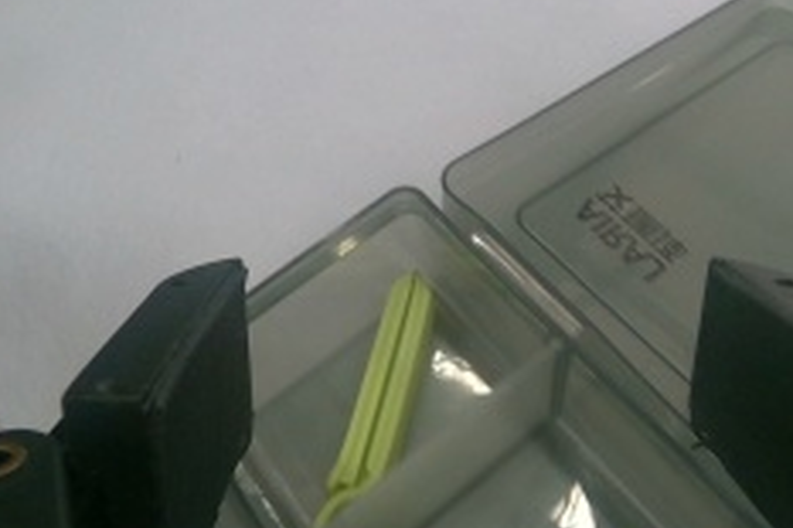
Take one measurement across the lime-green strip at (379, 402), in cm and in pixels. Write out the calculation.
Real span ~ 1.2 cm
Edge pixels: (358, 396), (410, 413)
Span in the image = sqrt((410 - 358)**2 + (413 - 396)**2) = 55 px
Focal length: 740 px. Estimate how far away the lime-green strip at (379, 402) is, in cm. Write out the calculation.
Depth = focal length * real span / span in the image = 740 * 1.2 / 55 = 16.1 cm
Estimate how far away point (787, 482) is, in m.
0.082
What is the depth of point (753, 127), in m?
0.202
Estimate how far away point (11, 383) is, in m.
0.198
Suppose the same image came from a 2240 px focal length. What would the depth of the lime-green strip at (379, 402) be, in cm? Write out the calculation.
Depth = focal length * real span / span in the image = 2240 * 1.2 / 55 = 48.9 cm
